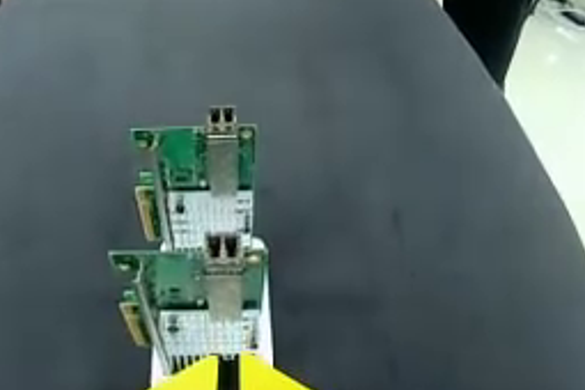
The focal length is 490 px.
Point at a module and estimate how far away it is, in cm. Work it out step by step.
Location: (193, 193)
Edge pixels: (138, 181), (254, 177)
Size in the image = sqrt((254 - 138)^2 + (181 - 177)^2) = 116 px
Physical size: about 6.4 cm
Depth = focal length * physical size / size in the image = 490 * 6.4 / 116 = 27.0 cm
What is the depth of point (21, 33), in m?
0.606
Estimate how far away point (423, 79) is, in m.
0.514
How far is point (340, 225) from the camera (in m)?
0.380
